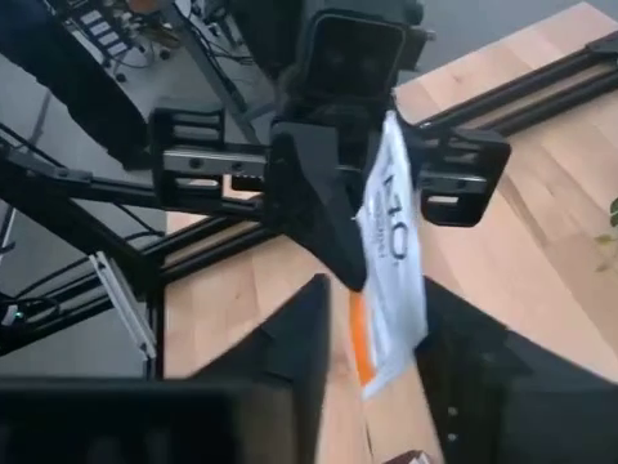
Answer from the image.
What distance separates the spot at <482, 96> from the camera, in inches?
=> 22.3 inches
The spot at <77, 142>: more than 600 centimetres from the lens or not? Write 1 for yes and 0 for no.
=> 0
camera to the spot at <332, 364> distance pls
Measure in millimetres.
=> 456 millimetres
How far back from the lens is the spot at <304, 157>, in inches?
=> 7.2 inches
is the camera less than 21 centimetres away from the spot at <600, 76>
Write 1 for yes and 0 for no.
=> 0
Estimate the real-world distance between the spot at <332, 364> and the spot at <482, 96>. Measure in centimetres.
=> 41.3 centimetres
